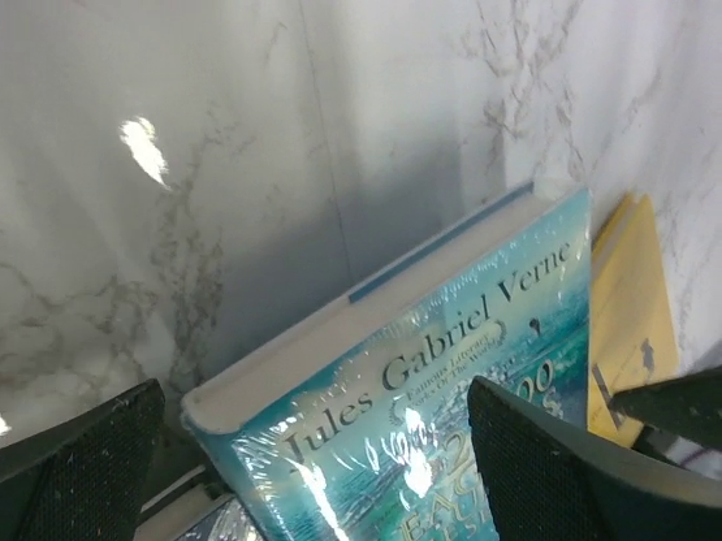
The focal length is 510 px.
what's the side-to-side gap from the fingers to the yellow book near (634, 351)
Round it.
right 23 cm
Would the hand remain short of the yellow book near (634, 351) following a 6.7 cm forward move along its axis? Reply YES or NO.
YES
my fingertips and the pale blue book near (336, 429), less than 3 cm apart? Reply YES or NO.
YES
